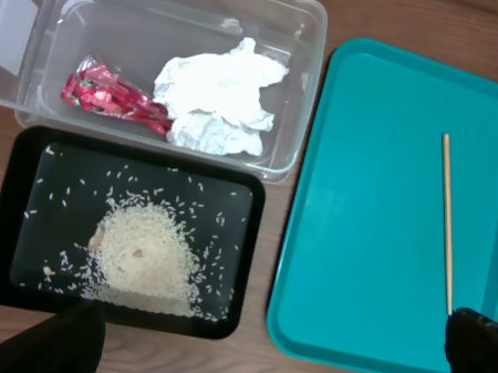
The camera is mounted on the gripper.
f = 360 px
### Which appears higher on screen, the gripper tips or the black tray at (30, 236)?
the black tray at (30, 236)

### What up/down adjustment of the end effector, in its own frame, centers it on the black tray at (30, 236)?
14.6cm down

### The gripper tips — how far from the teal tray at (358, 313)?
about 39.5cm

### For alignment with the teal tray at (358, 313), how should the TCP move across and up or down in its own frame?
10.4cm right and 26.5cm down

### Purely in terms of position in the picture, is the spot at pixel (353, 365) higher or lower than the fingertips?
lower

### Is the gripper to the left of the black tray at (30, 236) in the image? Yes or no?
no

